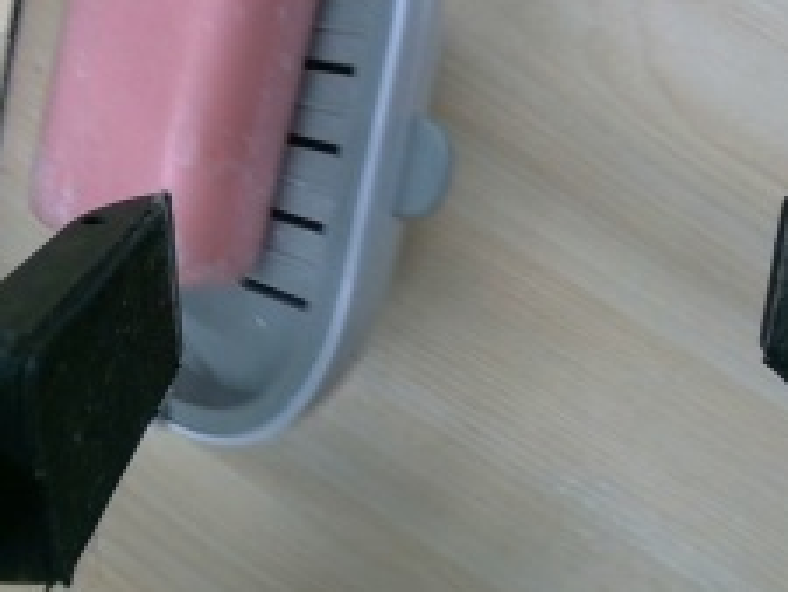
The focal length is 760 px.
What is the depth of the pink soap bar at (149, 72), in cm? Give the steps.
Physical size ≈ 5.0 cm
Endpoints: (60, 53), (293, 103)
Size in the image = √((293 − 60)² + (103 − 53)²) = 238 px
Distance = focal length × physical size / size in the image = 760 × 5.0 / 238 = 16.0 cm
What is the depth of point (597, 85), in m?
0.195
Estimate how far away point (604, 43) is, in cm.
19.5
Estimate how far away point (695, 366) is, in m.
0.195
